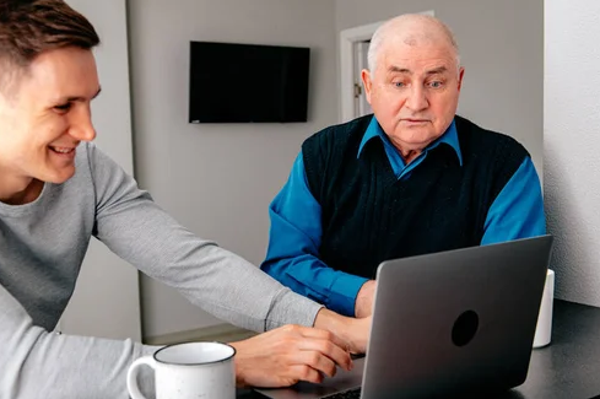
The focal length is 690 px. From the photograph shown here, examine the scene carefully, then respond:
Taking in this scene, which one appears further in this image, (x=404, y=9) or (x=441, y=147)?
(x=404, y=9)

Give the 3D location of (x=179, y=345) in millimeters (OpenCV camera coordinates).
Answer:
(-161, 195, 916)

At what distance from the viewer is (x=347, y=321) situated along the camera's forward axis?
1.19 meters

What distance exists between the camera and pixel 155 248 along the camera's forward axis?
4.17 feet

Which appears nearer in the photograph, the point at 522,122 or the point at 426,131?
the point at 426,131

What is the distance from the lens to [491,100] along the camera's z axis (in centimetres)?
388

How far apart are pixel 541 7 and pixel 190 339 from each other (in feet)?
9.69

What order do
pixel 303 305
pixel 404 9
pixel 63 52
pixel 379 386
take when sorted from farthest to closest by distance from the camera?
pixel 404 9, pixel 303 305, pixel 63 52, pixel 379 386

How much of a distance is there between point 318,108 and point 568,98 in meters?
3.58

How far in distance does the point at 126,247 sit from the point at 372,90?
68 cm

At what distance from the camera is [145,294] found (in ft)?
14.7

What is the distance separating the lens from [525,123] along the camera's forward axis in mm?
3662

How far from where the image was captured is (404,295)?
78 centimetres

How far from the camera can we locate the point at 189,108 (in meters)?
4.47

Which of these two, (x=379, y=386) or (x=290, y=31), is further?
(x=290, y=31)

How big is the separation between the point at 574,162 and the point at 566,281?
0.27 metres

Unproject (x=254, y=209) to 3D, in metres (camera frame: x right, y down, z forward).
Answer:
(-0.32, 0.07, 4.79)

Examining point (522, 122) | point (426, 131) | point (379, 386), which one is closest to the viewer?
point (379, 386)

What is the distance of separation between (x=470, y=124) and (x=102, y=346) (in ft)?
3.51

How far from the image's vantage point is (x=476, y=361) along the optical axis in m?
0.90

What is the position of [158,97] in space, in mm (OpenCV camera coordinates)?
(-910, -656, 4436)

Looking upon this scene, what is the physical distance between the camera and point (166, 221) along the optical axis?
1.31m

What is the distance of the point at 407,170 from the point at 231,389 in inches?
34.3
